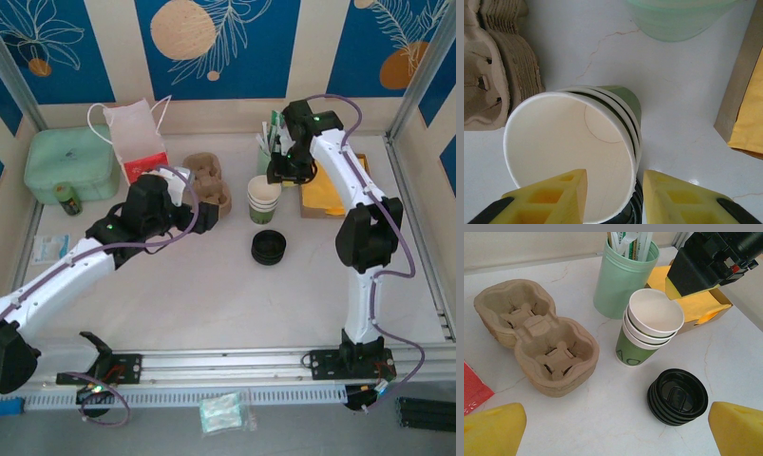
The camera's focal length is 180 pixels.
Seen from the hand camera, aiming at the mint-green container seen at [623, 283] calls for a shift up.
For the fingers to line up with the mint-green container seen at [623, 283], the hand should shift 1.4 cm right.
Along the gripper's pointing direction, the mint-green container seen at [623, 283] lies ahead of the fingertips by 30.0 cm.
